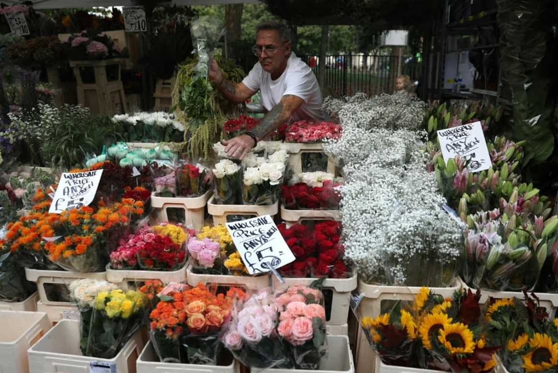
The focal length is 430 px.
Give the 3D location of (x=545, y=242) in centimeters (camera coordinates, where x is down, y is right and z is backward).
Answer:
(21, 98, -158)

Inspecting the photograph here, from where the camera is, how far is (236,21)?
10406mm

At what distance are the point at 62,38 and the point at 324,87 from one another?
4421 millimetres

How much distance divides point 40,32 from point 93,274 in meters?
5.11

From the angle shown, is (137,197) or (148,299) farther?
(137,197)

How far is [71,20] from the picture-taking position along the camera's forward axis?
5936 millimetres

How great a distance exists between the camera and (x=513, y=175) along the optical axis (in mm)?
2139

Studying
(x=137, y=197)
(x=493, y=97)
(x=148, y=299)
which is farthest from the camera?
(x=493, y=97)

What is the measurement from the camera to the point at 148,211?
7.14 feet

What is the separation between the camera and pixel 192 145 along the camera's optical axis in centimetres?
264

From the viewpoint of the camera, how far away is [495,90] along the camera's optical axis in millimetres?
3421

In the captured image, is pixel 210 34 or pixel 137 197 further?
pixel 210 34

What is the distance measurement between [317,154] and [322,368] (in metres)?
1.32

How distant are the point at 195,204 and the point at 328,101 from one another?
1482mm

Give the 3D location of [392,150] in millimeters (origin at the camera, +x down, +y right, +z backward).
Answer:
(-188, 587, -2211)

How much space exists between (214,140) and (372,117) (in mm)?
1016

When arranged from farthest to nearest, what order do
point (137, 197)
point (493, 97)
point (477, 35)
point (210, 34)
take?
point (477, 35)
point (493, 97)
point (210, 34)
point (137, 197)

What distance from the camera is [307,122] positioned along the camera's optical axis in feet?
9.06

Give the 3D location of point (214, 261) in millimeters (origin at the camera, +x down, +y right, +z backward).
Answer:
(301, -259, -1723)

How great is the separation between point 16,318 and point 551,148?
113 inches

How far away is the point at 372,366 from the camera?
1.71m

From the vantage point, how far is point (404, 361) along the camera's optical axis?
1459 millimetres

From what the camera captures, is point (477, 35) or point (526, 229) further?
point (477, 35)
